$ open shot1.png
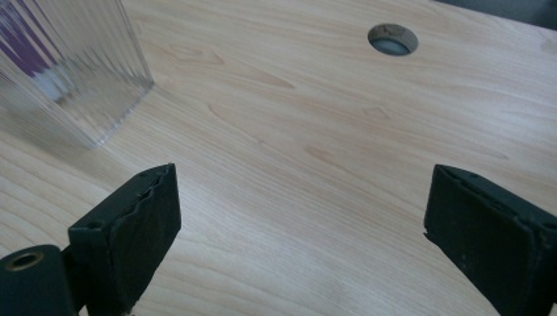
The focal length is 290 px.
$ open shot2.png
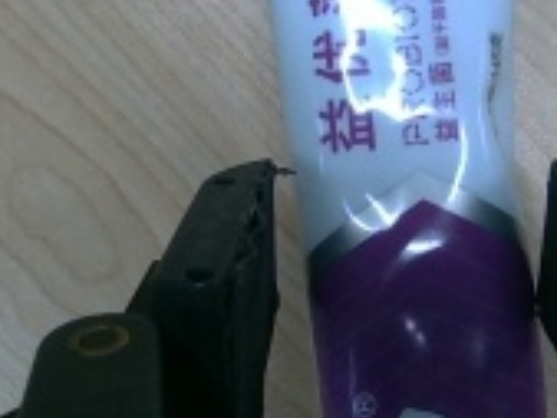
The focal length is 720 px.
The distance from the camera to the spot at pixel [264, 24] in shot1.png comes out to 29 centimetres.
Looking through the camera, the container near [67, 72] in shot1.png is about 18 centimetres away.
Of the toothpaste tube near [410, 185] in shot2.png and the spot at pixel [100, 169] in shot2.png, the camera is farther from the spot at pixel [100, 169] in shot2.png.
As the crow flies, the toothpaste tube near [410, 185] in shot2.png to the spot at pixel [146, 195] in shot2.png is 5 centimetres.
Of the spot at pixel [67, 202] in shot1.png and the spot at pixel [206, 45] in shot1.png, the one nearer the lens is the spot at pixel [67, 202] in shot1.png.
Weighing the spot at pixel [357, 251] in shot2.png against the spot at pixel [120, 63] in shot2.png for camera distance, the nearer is the spot at pixel [357, 251] in shot2.png.
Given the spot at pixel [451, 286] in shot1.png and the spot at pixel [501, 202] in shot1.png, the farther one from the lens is the spot at pixel [451, 286] in shot1.png.
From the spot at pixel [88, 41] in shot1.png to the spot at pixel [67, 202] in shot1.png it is 11 centimetres.
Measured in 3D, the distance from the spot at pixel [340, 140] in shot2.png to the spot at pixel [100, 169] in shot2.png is 5 centimetres.
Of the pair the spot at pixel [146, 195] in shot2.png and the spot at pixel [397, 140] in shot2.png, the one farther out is the spot at pixel [146, 195] in shot2.png.
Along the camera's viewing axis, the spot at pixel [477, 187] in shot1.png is 7 centimetres out.
